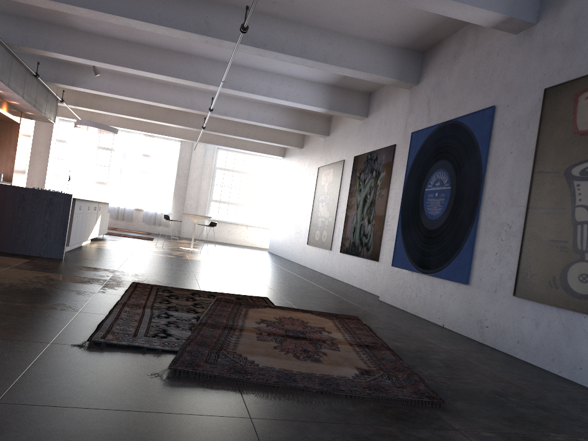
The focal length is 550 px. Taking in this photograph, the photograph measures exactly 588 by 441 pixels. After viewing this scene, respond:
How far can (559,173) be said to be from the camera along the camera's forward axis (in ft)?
16.8

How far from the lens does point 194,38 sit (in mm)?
8153

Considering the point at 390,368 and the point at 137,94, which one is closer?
the point at 390,368

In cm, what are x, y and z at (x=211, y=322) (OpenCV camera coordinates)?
(-70, 86, 465)

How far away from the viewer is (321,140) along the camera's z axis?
15120 mm

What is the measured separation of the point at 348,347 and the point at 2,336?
2470 mm

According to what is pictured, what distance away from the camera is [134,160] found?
2152 cm

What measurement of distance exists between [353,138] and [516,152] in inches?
261

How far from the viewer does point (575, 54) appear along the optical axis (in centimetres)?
519

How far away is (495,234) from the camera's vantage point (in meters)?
5.98

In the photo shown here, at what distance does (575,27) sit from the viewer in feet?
17.2

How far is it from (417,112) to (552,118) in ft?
11.0

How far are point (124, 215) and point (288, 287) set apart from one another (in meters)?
14.2

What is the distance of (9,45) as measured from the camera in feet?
33.5

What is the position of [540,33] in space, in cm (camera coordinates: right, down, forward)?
(258, -196, 577)

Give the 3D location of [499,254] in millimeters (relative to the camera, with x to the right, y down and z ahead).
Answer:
(2209, 371, 5856)

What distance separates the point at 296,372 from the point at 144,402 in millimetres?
1109

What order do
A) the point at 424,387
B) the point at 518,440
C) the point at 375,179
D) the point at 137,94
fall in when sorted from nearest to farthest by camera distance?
the point at 518,440, the point at 424,387, the point at 375,179, the point at 137,94

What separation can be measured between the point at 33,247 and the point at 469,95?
6385mm

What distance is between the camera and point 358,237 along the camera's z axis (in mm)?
10926

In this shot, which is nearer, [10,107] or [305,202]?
[10,107]

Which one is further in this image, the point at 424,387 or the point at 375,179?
the point at 375,179

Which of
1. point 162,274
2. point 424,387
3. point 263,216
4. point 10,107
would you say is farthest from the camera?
point 263,216
